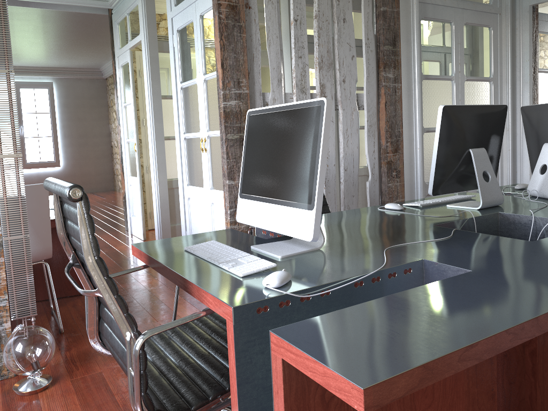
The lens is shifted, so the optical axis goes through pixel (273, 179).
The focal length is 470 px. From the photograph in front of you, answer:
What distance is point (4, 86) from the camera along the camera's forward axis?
2234mm

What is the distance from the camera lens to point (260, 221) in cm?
161

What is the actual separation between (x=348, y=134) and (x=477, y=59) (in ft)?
5.14

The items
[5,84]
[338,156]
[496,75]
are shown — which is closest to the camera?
[5,84]

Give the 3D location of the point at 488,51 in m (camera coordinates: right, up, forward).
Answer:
(1.86, 1.11, 4.10)

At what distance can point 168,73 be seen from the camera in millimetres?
5012

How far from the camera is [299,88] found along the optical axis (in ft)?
10.1

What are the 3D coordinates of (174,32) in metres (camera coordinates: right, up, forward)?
(-0.86, 1.26, 4.08)

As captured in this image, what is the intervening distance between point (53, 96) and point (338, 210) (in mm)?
8566

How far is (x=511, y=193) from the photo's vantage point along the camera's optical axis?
269 centimetres

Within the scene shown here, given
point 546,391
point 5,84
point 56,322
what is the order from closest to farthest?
point 546,391, point 5,84, point 56,322

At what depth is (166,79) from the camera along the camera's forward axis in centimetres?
500

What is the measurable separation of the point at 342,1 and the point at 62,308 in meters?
2.87

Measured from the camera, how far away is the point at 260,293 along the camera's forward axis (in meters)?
1.15

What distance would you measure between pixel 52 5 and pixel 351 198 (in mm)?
4554

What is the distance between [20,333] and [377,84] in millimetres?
2675

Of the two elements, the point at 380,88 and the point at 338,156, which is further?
the point at 338,156

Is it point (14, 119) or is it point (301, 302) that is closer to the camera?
point (301, 302)

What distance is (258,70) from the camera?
9.54 feet

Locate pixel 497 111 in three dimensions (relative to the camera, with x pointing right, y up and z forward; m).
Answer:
(1.08, 0.33, 2.30)

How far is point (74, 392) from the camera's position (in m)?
2.16

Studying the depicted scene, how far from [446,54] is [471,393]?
3.16m

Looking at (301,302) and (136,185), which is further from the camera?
(136,185)
